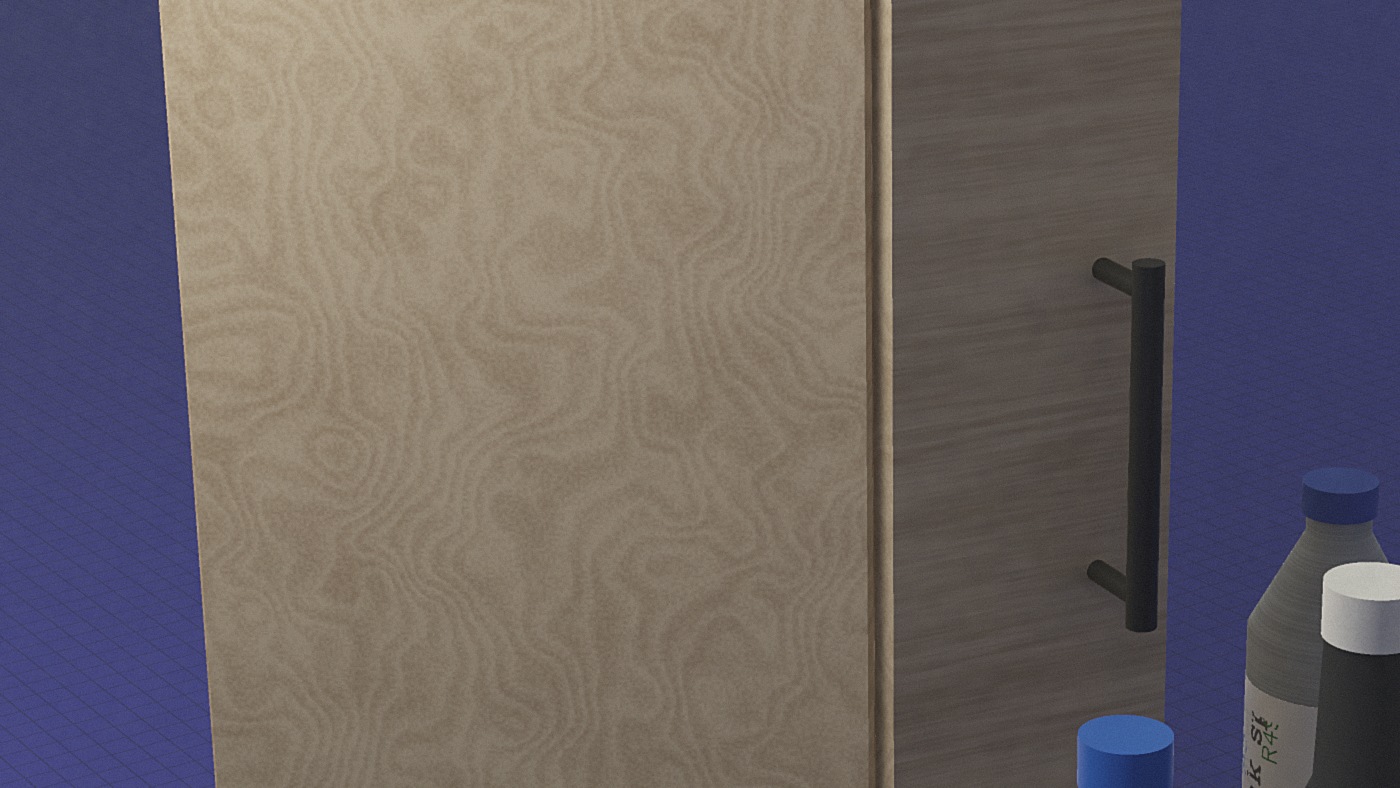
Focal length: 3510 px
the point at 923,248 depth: 1158 millimetres.
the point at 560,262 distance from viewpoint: 1176 millimetres.
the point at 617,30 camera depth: 1147 millimetres.
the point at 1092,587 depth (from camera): 1226 millimetres.
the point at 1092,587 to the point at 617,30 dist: 260 millimetres.
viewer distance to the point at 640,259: 1171 millimetres.
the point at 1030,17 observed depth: 1149 millimetres.
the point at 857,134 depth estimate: 1145 millimetres.
